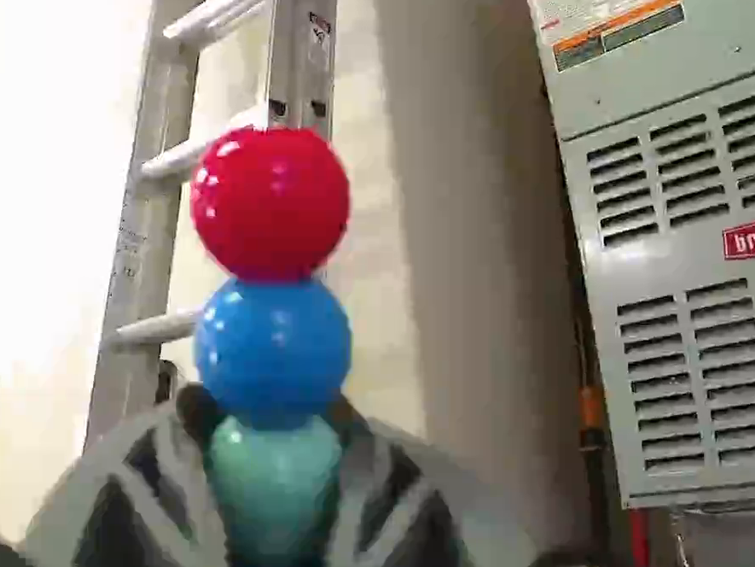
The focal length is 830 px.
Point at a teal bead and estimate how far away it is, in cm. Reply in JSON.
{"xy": [273, 482], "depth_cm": 10.1}
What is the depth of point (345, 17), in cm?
153.5
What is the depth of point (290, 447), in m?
0.102
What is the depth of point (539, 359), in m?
1.545
